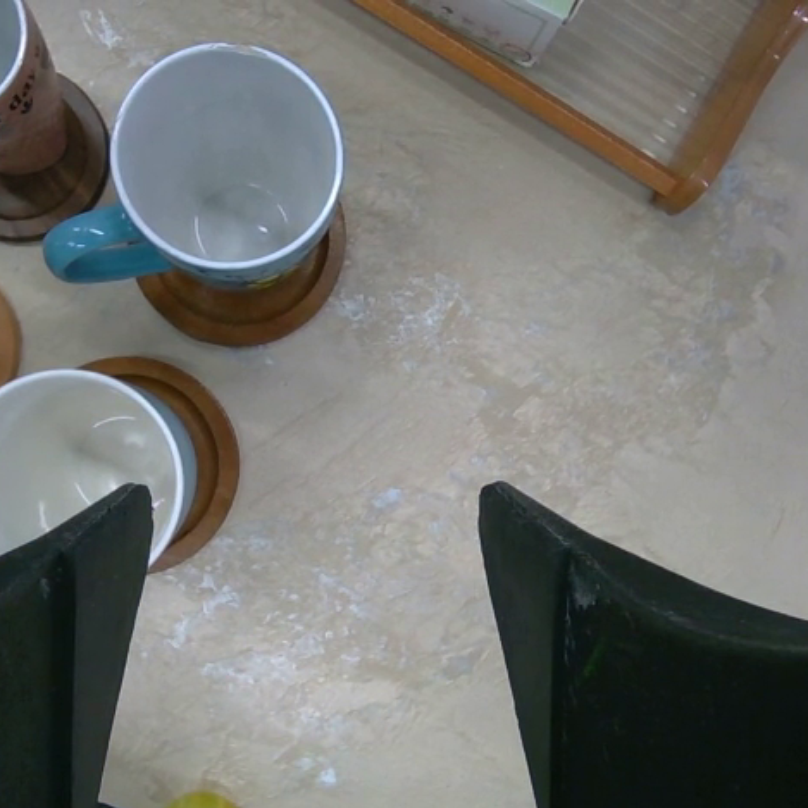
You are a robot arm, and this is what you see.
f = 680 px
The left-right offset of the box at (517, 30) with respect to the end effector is 10 cm right.
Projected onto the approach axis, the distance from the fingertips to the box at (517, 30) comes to 27 cm.
